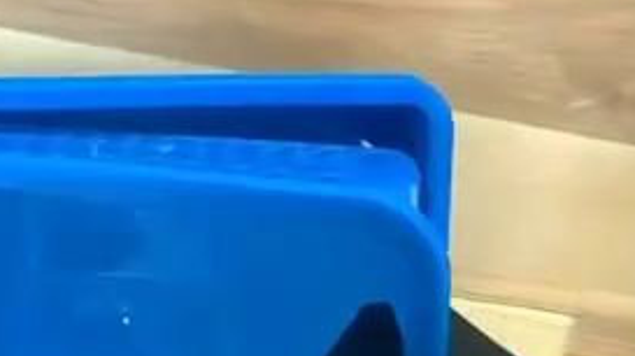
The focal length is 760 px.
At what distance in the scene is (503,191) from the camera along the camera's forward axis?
0.213m

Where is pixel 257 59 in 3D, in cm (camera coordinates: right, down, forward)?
(-1.6, -3.1, 20.2)

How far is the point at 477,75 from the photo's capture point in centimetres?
20.5

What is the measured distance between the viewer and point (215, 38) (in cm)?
20.0

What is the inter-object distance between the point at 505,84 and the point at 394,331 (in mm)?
129

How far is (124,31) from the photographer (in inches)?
7.83

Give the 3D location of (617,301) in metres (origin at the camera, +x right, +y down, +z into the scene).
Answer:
(0.090, 0.037, 0.222)

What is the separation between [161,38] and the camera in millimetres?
200

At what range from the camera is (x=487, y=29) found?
202 millimetres

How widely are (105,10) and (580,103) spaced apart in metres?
0.129

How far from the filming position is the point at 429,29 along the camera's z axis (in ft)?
0.660

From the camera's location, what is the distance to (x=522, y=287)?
22.0 centimetres

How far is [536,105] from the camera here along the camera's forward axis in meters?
0.207

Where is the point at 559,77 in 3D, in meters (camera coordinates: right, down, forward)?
(0.066, -0.027, 0.205)
